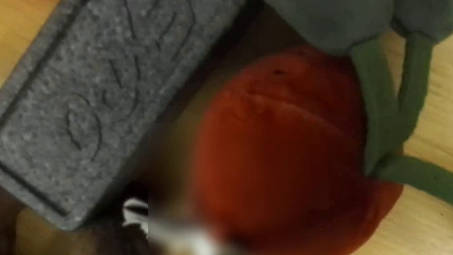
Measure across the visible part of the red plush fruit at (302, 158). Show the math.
Actual size ≈ 5.8 cm
Opposite edges: (192, 205), (366, 132)
Size in the image = √((366 − 192)² + (205 − 132)²) = 189 px
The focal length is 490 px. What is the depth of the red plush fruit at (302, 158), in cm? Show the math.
Depth = focal length × actual size ÷ size in the image = 490 × 5.8 ÷ 189 = 15.0 cm
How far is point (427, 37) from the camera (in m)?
0.154
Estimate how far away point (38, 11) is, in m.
0.226
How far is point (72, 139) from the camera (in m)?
0.176
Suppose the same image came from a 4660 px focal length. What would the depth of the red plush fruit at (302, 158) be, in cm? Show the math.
Depth = focal length × actual size ÷ size in the image = 4660 × 5.8 ÷ 189 = 143.0 cm
